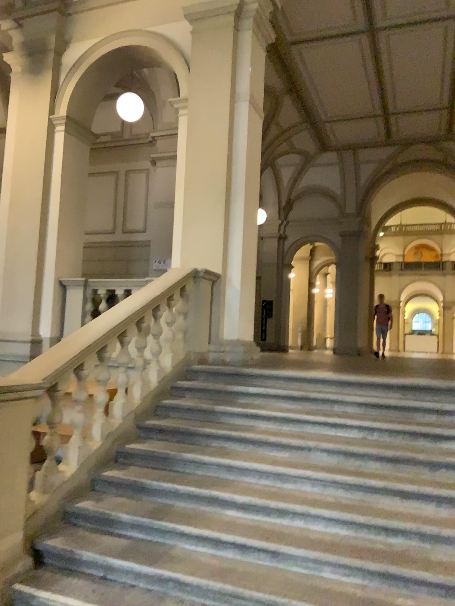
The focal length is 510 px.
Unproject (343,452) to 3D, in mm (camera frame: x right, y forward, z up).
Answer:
(858, 3785, -1126)

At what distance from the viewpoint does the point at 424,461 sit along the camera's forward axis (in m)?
3.57

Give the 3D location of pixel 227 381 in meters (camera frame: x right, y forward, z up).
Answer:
(-0.01, 5.00, -0.79)

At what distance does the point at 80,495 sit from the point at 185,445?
855mm

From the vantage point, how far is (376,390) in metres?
4.51

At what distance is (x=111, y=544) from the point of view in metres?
3.15

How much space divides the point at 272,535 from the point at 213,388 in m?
1.92

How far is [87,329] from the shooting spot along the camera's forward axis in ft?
12.7

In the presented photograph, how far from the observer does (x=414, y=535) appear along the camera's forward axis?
2980 mm

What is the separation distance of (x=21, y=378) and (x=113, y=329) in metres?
1.13

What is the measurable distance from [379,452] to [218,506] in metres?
1.25

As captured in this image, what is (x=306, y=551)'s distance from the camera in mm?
2967

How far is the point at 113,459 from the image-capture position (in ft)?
12.9

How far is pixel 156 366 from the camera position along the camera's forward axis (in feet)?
15.7

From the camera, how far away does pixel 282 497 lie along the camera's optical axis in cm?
338

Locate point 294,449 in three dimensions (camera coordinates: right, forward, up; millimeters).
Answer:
(499, 3875, -1134)

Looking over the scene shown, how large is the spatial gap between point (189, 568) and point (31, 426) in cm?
125

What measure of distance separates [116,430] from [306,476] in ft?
5.17
